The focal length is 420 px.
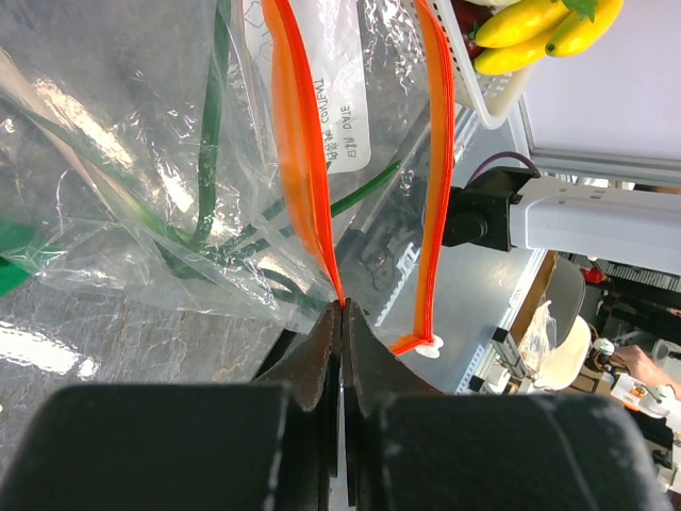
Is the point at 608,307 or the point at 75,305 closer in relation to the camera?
the point at 75,305

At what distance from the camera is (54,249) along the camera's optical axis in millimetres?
262

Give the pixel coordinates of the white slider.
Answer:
(428, 345)

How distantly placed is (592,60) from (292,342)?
1.780 ft

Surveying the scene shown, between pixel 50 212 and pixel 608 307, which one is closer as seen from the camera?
pixel 50 212

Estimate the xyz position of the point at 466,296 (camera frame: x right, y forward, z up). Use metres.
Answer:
(0.206, 0.719, -0.068)

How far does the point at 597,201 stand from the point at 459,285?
344 millimetres

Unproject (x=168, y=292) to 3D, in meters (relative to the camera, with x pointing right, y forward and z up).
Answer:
(-0.140, 0.326, -0.027)

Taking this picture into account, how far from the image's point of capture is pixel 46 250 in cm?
25.9

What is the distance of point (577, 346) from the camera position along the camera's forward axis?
5.264 ft

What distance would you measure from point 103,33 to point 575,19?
1.244ft

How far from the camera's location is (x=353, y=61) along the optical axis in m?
0.402

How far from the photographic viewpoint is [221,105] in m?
0.319

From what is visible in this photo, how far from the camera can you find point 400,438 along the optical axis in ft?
0.105

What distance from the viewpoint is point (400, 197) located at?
50.4cm

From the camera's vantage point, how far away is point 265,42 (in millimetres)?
330

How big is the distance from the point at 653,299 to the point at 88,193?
459.9 centimetres

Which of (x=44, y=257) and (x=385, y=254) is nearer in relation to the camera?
(x=44, y=257)
